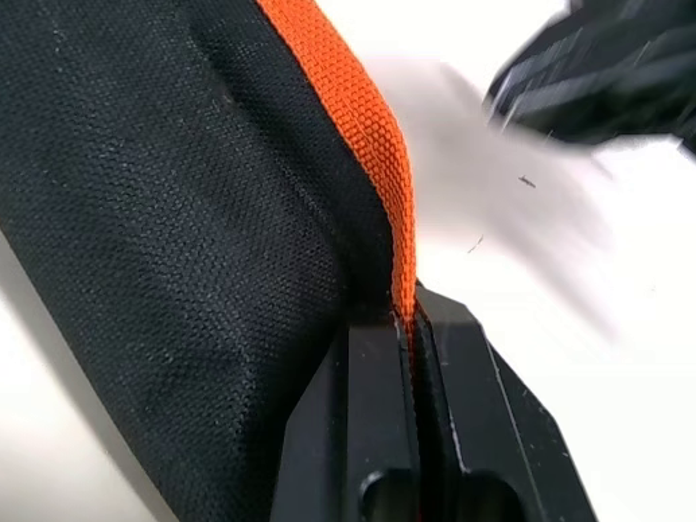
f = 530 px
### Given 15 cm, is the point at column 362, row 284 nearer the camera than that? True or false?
true

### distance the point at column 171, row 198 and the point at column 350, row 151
roughly 3.3 cm

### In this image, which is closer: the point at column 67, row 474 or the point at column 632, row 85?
the point at column 67, row 474

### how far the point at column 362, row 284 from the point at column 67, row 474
roughly 5.5 cm

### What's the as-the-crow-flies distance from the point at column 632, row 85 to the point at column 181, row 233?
roughly 9.0 cm

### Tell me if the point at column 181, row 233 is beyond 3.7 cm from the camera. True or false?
true

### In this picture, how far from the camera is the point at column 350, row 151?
roughly 9.6 cm

